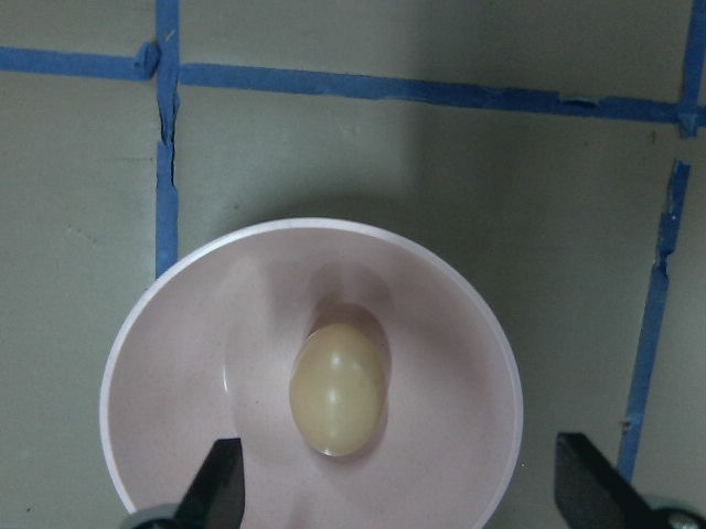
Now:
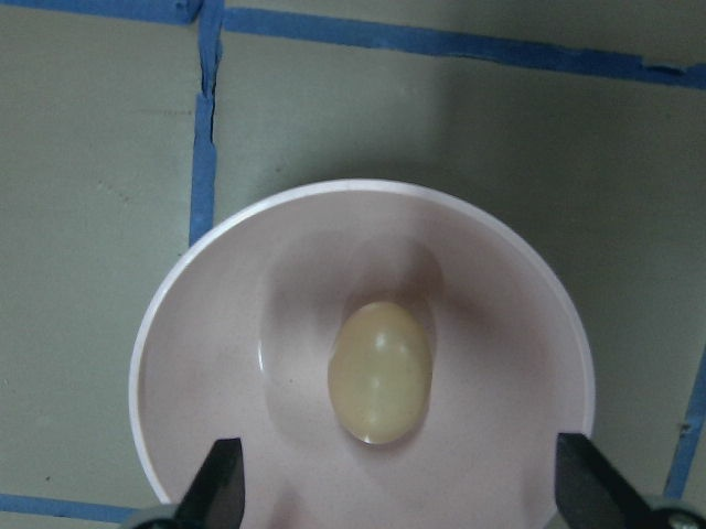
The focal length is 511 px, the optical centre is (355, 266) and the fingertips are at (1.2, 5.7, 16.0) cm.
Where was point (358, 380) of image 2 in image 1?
[318, 398]
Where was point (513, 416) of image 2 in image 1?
[460, 423]
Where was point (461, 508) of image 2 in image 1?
[417, 511]
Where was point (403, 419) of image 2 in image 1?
[360, 432]
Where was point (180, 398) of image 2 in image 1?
[150, 423]
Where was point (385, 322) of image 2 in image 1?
[340, 342]
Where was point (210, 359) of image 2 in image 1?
[177, 386]
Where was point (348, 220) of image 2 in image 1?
[301, 252]
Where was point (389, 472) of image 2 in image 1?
[352, 481]
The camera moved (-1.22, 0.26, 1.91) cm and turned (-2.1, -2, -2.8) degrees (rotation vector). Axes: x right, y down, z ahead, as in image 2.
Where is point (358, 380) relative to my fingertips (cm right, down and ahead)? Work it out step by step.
Match in image 1: (318, 398)
Lens distortion: small
Without the rotation = (318, 398) rotated by (2.1, 2, 2.8) degrees = (330, 376)
Shift in x = 330 - 358 = -28 px
Pixels from centre = 330 - 355 = -25 px
Depth = (focal length * move right - pixels from centre * move ahead) / shift = (511 * (-1.22) - (-25) * 1.91) / (-28) = (-623.42 - (-47.75)) / (-28) = -575.67 / (-28) = 20.6 cm
Right of the camera = (x - centre x) * depth / focal length = (358 - 355) * 20.6 / 511 = 0.1 cm
Down from the camera = (y - centre y) * depth / focal length = (380 - 266) * 20.6 / 511 = 4.6 cm
Offset = (right, down, depth) - fingertips = (0.1, 4.6, 20.6) - (1.2, 5.7, 16.0) = (-1.1, -1.1, 4.6) cm
Between the fingers? no
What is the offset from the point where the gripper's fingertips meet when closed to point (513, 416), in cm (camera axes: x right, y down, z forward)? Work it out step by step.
Match in image 1: (460, 423)
Lens distortion: small
Without the rotation = (460, 423) rotated by (2.1, 2, 2.8) degrees = (470, 409)
Shift in x = 470 - 513 = -43 px
Pixels from centre = 470 - 355 = 115 px
Depth = (focal length * move right - pixels from centre * move ahead) / shift = (511 * (-1.22) - 115 * 1.91) / (-43) = (-623.42 - 219.65) / (-43) = -843.07 / (-43) = 19.6 cm
Right of the camera = (x - centre x) * depth / focal length = (513 - 355) * 19.6 / 511 = 6.1 cm
Down from the camera = (y - centre y) * depth / focal length = (416 - 266) * 19.6 / 511 = 5.8 cm
Offset = (right, down, depth) - fingertips = (6.1, 5.8, 19.6) - (1.2, 5.7, 16.0) = (4.9, 0.1, 3.6) cm
Between the fingers? no
